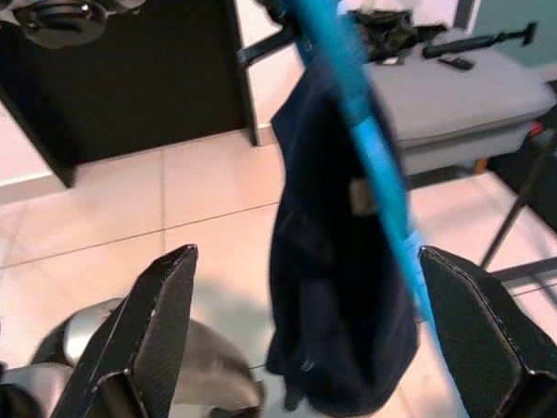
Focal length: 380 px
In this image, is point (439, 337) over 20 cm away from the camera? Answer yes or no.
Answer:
no
